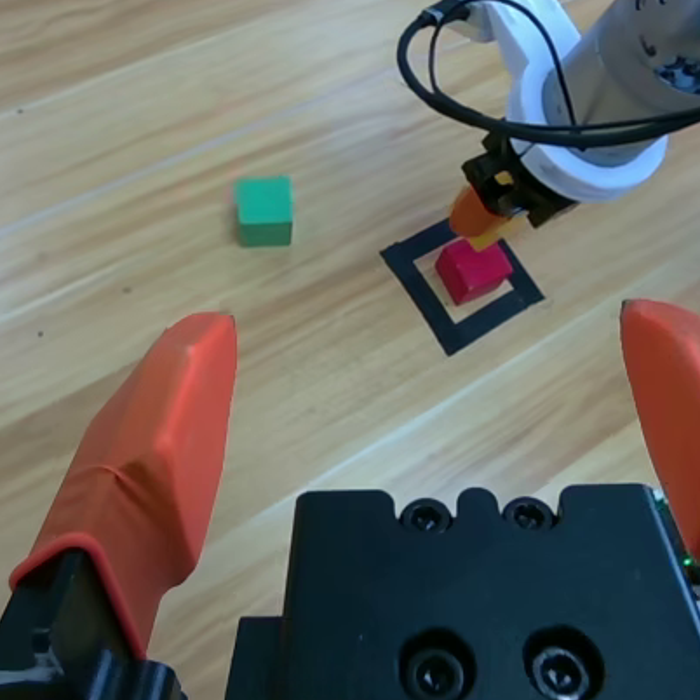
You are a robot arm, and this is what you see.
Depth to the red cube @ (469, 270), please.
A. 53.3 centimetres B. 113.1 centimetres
A
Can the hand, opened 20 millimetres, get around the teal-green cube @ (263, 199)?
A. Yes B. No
B
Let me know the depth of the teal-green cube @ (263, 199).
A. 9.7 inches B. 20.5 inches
B
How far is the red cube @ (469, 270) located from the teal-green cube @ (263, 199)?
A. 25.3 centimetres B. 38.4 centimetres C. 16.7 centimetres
C
